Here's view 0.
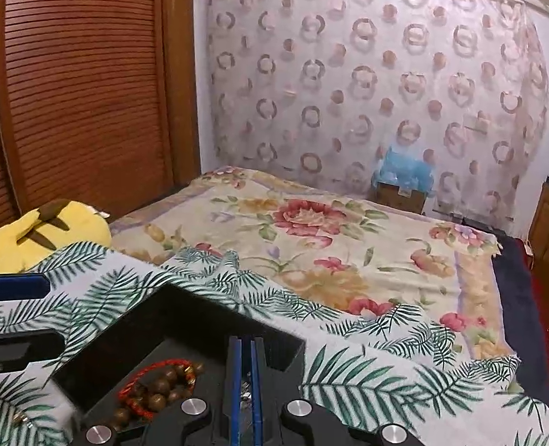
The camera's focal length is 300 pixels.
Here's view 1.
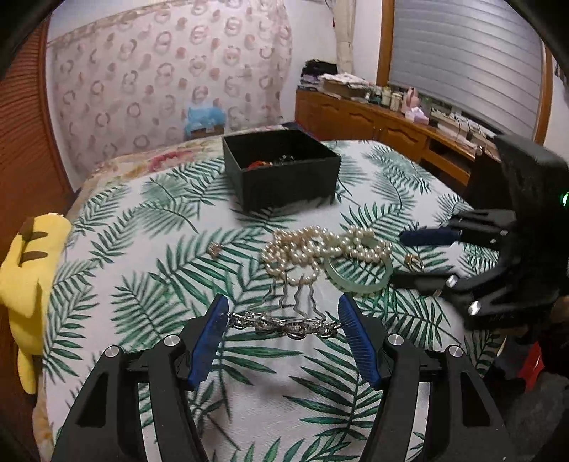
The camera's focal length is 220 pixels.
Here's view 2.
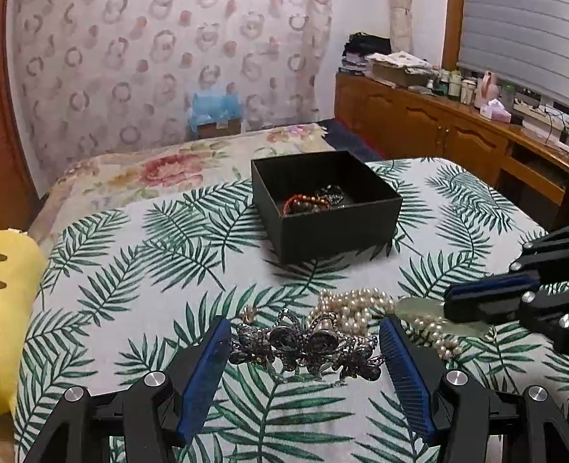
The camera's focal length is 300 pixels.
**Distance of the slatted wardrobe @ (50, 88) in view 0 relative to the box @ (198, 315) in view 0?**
Best guess: 93.8 cm.

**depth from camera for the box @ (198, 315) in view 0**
About 22.5 cm from the camera.

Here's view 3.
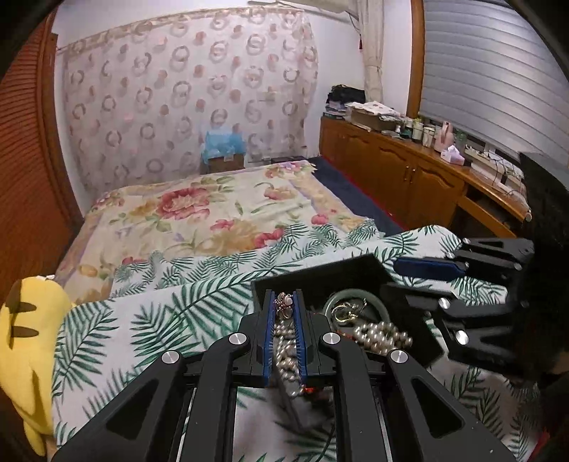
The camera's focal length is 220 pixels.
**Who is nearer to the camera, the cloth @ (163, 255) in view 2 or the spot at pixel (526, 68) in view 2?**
The cloth @ (163, 255) in view 2 is the nearer one.

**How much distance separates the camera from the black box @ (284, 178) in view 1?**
24.2 cm.

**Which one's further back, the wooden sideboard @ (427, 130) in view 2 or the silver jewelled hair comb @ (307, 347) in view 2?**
The wooden sideboard is the farther one.

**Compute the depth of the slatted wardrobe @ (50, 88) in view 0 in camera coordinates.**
Estimated at 69.4 cm.

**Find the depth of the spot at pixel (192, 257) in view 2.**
29.4 cm or so.

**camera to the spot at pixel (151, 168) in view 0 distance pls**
Estimated at 121.9 cm.

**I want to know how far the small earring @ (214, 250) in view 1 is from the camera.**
Somewhere near 21.1 cm.

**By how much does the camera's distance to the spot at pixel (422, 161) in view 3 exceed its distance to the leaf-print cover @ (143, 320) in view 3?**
Approximately 92.0 cm.

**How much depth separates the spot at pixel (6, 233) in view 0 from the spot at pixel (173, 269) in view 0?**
Estimated 28.9 cm.

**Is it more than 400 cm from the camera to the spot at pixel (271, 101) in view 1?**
No.

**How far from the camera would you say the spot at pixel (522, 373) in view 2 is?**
The spot at pixel (522, 373) in view 2 sits about 16.9 cm away.

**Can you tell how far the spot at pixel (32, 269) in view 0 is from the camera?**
Estimated at 33.9 cm.

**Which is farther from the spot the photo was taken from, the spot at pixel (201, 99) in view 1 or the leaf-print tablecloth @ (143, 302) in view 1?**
It would be the spot at pixel (201, 99) in view 1.

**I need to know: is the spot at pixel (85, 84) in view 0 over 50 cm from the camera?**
Yes.

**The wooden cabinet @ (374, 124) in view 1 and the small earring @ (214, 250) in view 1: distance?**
Approximately 159.4 cm.

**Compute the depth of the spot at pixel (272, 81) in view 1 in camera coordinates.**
Roughly 173.7 cm from the viewpoint.

